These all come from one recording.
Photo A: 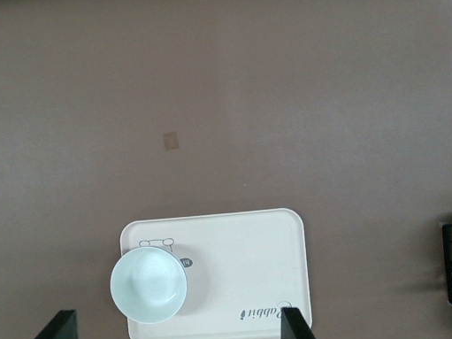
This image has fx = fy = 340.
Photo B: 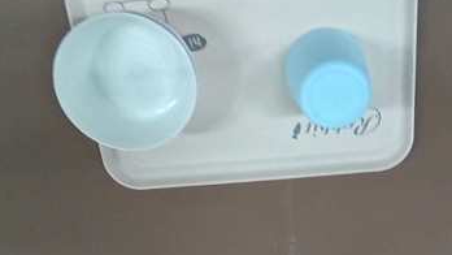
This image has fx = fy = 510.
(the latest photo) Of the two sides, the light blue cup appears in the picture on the right.
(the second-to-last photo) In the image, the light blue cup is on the left.
